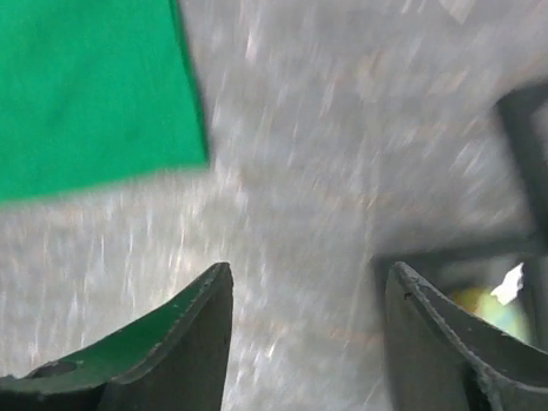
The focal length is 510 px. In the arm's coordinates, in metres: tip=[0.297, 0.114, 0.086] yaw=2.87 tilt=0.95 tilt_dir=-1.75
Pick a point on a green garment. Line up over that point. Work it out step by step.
Green garment: at (6, 86)
Going straight down, the gripper lands at: (334, 261)
Offset right in the image ≈ -0.165 m
Offset up in the image ≈ 0.087 m
Image right, in the arm's axes = (cos(yaw), sin(yaw)) = (cos(2.87), sin(2.87)) = (-0.963, 0.268)
Image up, in the arm's axes = (-sin(yaw), cos(yaw)) = (-0.268, -0.963)
Move = offset right * image right + offset up * image up = -0.165 * (-0.963, 0.268) + 0.087 * (-0.268, -0.963) = (0.136, -0.128) m
New position = tip + move = (0.297, 0.114) + (0.136, -0.128) = (0.433, -0.014) m
Length of the move = sqrt(0.136^2 + (-0.128)^2) = 0.187 m
Lined up to begin with (within 0.02 m)? 0.187 >= 0.02, so no
